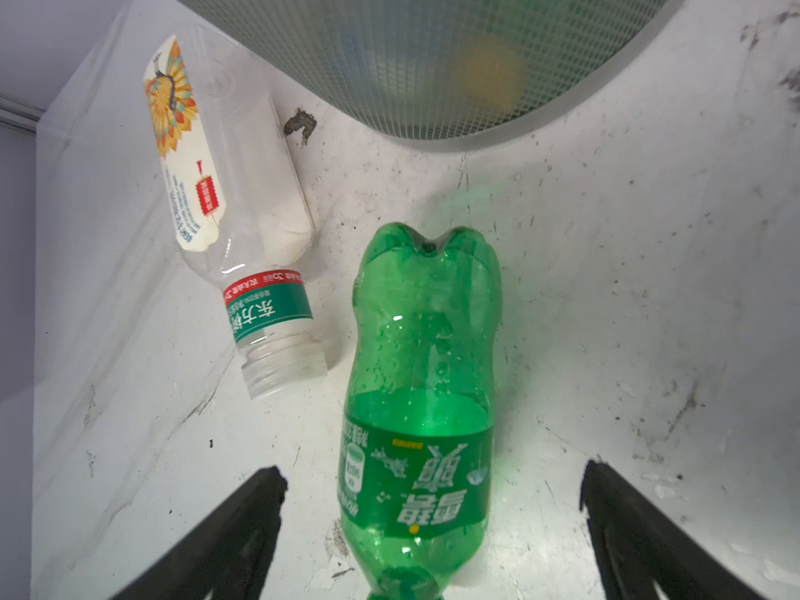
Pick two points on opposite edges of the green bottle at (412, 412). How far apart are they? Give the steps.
Actual size ~ 5.5 cm
Opposite edges: (344, 408), (492, 417)
Size in the image = sqrt((492 - 344)**2 + (417 - 408)**2) = 148 px
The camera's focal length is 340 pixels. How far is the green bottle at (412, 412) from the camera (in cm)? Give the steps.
Depth = focal length * actual size / size in the image = 340 * 5.5 / 148 = 12.6 cm
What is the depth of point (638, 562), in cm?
7.0
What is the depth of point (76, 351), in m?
0.38
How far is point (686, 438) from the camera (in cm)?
12.4
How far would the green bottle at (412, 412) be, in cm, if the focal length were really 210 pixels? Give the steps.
Depth = focal length * actual size / size in the image = 210 * 5.5 / 148 = 7.8 cm
